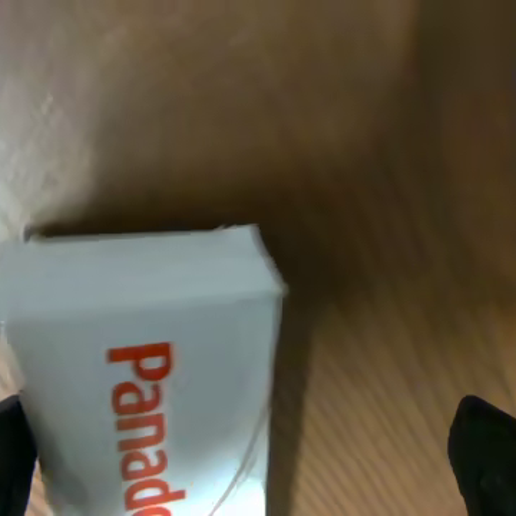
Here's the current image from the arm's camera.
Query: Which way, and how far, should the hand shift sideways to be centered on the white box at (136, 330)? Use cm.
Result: 1.6 centimetres left
